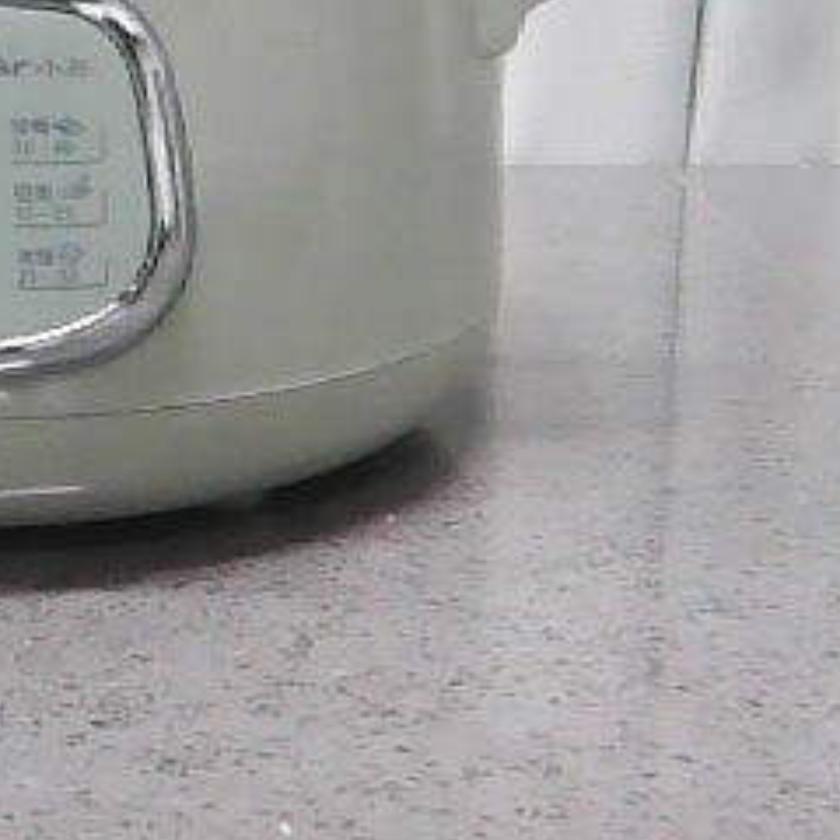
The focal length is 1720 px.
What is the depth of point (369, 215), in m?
0.353
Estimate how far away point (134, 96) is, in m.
0.311
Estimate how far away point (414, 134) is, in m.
0.359
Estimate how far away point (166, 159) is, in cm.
32.6
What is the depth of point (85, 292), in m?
0.318
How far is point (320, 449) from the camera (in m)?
0.368
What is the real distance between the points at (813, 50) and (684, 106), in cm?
6.9
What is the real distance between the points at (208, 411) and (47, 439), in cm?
3.3
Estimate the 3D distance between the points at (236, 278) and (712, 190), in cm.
55.8
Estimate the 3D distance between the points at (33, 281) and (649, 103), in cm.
57.8
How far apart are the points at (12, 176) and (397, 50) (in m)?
0.089
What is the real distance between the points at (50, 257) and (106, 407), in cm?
3.3
